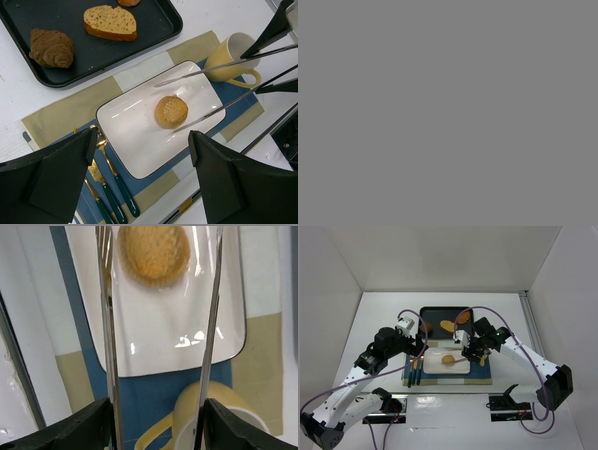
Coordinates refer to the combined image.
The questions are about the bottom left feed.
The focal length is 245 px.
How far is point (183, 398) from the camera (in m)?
0.25
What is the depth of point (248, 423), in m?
0.10
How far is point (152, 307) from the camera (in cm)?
24.6
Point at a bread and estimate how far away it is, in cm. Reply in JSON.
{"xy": [152, 252], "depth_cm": 20.4}
